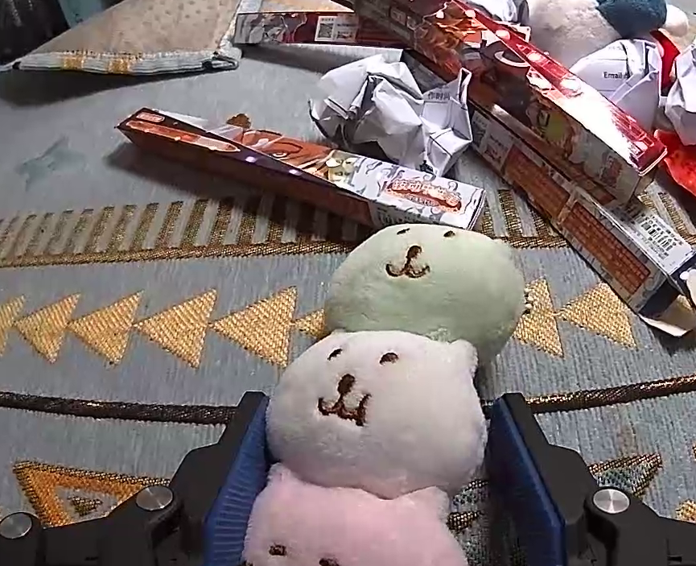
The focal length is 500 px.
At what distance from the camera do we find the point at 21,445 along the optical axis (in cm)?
12.4

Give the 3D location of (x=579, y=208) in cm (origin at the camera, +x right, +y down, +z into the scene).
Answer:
(7.9, -2.5, 15.5)

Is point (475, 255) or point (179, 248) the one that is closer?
point (475, 255)

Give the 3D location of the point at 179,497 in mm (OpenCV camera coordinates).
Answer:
(-30, 37, 77)

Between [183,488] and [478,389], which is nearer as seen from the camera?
[183,488]

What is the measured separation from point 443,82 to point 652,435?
0.516 feet

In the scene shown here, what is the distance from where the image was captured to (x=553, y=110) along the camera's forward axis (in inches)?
5.98

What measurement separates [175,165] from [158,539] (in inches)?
6.57

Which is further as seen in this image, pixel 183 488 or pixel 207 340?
pixel 207 340

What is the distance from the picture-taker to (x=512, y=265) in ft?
0.396

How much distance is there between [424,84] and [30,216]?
0.601 feet

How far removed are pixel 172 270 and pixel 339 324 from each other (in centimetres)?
7.2

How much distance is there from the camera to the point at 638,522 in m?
0.064

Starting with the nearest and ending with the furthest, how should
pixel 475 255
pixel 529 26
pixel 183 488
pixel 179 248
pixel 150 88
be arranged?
pixel 183 488, pixel 475 255, pixel 179 248, pixel 529 26, pixel 150 88

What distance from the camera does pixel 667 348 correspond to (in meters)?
0.133

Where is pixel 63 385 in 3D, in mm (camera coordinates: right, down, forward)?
(-91, 32, 137)

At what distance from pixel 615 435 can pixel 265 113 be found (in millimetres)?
195

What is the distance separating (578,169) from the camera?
0.518 feet

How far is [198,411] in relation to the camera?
0.131 meters

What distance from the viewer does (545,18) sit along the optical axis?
0.205 meters

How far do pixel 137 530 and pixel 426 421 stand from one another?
56 mm

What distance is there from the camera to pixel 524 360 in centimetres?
13.5

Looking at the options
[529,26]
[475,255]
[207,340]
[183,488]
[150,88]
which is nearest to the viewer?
[183,488]
